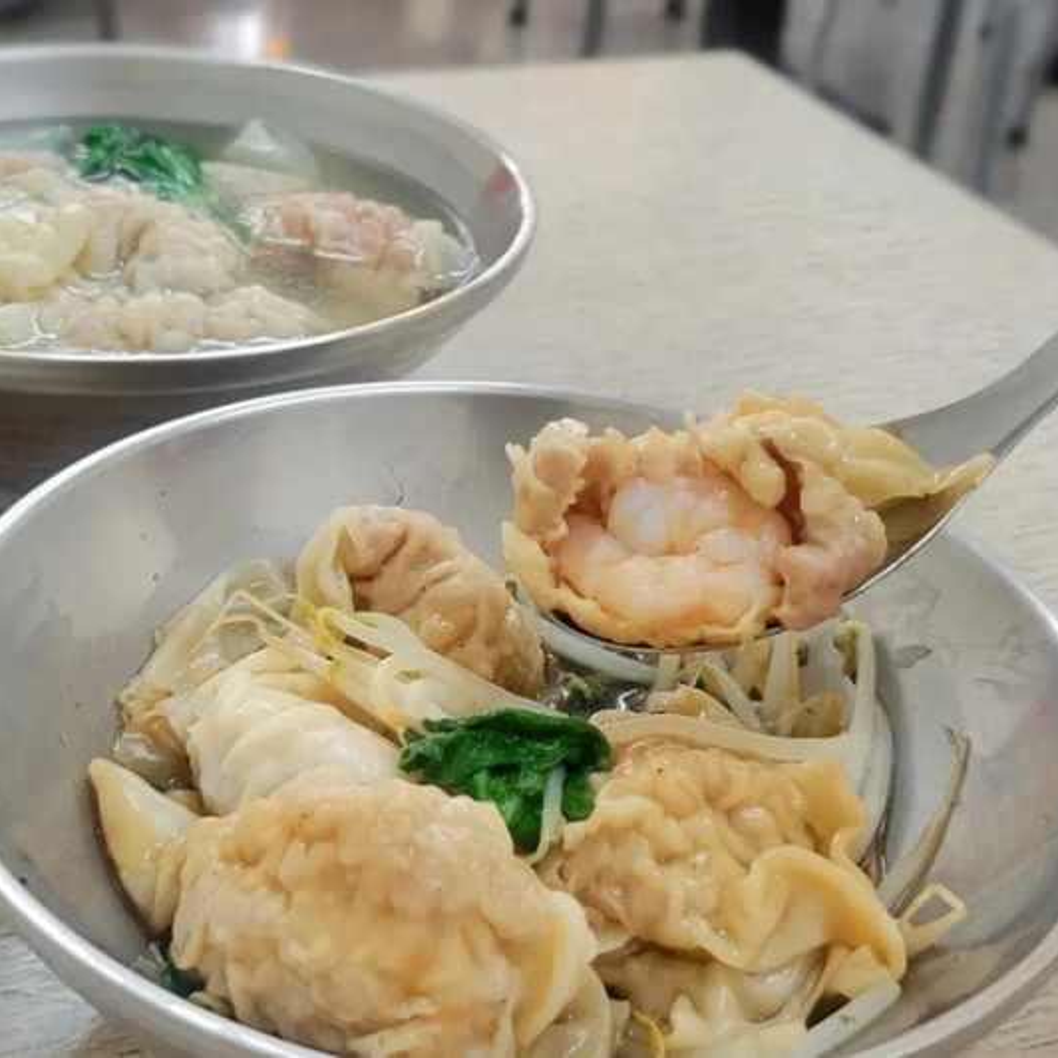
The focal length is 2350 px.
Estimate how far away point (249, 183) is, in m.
0.522
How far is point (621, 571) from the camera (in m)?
0.357
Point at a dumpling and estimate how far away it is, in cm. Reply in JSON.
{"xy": [683, 533], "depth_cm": 35.8}
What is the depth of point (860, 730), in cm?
36.6
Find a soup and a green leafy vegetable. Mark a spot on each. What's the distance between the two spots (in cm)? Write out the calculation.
Soup: pixel (102, 239), depth ≈ 48.1 cm
Green leafy vegetable: pixel (512, 762), depth ≈ 34.3 cm
Difference across the image ≈ 12.5 cm
Depth difference = 48.1 - 34.3 = 13.8 cm
Distance = √(difference across the image² + depth difference²) = √(12.5² + 13.8²) = 18.6 cm
